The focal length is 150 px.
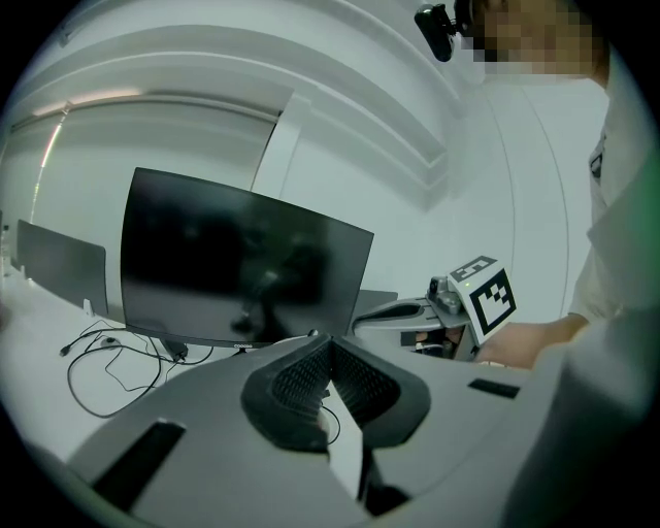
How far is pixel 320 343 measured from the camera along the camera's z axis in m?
0.091

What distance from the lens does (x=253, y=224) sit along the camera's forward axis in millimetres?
291

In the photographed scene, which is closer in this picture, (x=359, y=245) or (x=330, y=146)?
(x=359, y=245)

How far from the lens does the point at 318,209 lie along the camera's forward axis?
596 millimetres

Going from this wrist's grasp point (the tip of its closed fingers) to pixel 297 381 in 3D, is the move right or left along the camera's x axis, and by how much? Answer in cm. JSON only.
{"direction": "left", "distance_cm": 2.6}

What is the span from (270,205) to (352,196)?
0.452 metres

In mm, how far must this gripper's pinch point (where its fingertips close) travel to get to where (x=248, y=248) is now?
269

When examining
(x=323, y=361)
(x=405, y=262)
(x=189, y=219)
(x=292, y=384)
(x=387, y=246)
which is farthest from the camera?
(x=405, y=262)

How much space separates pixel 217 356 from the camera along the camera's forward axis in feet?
1.140

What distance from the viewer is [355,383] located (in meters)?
0.079

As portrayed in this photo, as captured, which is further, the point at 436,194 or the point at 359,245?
the point at 436,194

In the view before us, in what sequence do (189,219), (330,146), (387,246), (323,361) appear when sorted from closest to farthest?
(323,361) → (189,219) → (330,146) → (387,246)

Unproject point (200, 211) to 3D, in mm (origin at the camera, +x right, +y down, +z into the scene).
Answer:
(-248, -97, 237)

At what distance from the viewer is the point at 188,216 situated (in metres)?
0.227

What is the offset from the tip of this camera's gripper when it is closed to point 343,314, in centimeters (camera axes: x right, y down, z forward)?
(3.1, 10.0, 33.8)

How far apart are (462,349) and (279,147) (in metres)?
0.703

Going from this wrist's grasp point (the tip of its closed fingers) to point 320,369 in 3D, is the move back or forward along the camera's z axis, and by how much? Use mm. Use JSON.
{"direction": "back", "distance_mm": 21}

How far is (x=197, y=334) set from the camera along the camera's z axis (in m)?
0.269

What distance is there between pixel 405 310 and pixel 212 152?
90.6cm

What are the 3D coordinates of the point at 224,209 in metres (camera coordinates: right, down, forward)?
(-0.206, -0.102, 0.258)

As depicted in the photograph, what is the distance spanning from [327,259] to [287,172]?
0.382 metres

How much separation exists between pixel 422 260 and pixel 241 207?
1.025 m

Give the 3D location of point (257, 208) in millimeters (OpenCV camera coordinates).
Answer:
(-149, -109, 288)

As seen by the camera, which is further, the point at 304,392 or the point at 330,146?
the point at 330,146

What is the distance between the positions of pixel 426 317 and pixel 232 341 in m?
0.395

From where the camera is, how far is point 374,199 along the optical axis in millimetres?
711

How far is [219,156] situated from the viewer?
52.8cm
